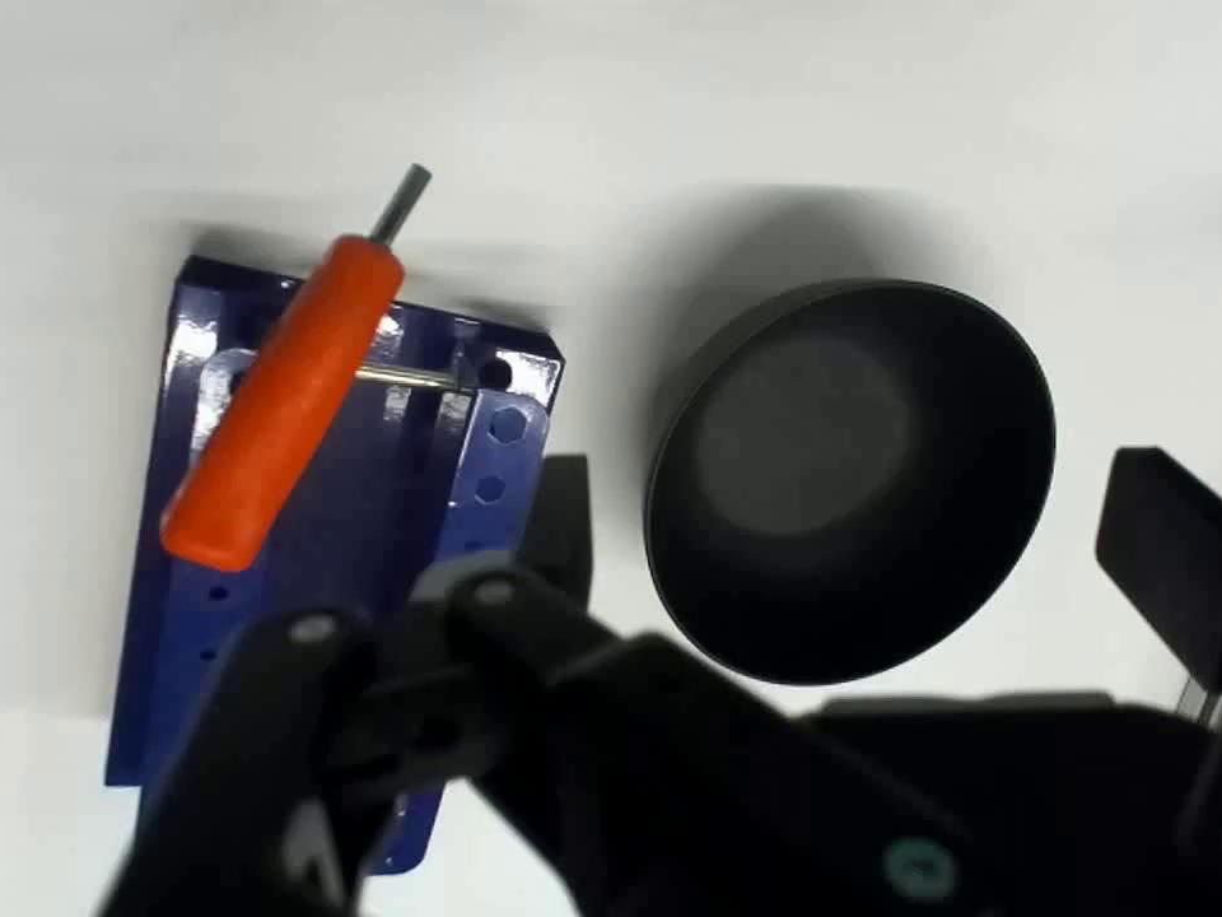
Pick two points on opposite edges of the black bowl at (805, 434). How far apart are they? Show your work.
Actual span ≈ 14.9 cm
Edges: (764, 681), (930, 284)
Span in pixels = √((930 - 764)² + (681 - 284)²) = 430 px
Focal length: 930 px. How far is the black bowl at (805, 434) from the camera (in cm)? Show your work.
Depth = focal length × actual span / span in pixels = 930 × 14.9 / 430 = 32.2 cm
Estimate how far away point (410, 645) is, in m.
0.11
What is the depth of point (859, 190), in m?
0.32
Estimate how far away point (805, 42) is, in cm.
29.7
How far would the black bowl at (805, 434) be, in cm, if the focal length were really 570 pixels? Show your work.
Depth = focal length × actual span / span in pixels = 570 × 14.9 / 430 = 19.8 cm
